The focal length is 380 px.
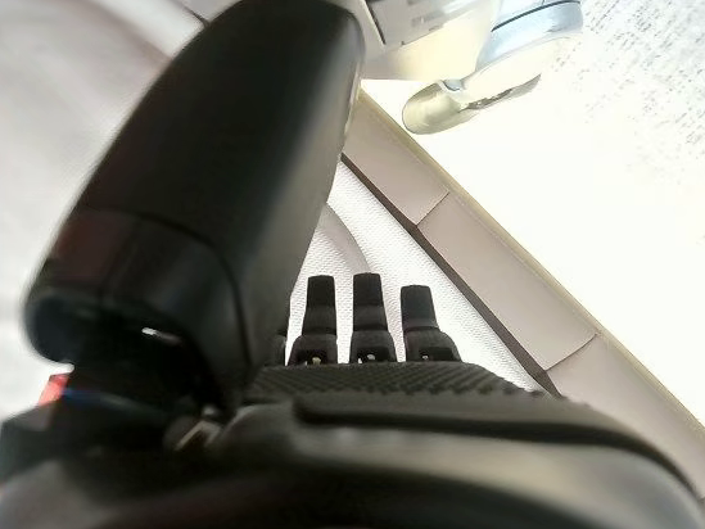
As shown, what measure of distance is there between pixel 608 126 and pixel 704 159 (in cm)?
12.5

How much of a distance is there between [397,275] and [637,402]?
0.384m

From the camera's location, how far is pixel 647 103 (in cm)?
52.8

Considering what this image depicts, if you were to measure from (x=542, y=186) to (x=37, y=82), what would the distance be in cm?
62.7

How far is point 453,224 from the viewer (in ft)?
1.742

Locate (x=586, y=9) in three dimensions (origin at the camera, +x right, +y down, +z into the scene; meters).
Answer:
(0.289, -0.317, 0.509)

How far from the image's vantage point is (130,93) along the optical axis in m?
0.361

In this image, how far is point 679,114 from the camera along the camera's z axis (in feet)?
1.723

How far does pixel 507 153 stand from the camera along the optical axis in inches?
23.10

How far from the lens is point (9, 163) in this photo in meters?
0.347

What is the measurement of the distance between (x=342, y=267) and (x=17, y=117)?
34.6 centimetres

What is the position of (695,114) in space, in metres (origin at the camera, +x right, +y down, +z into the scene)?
(0.428, -0.188, 0.522)

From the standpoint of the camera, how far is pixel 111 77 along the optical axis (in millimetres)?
359

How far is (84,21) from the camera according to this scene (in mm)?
368

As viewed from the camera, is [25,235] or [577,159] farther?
[577,159]

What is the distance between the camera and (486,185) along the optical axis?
1.998ft

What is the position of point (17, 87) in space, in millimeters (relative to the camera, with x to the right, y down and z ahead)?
(-320, -169, 340)

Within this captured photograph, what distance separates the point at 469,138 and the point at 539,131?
3.59 inches

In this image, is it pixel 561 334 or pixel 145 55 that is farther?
pixel 561 334

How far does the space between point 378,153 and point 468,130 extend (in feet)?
0.523
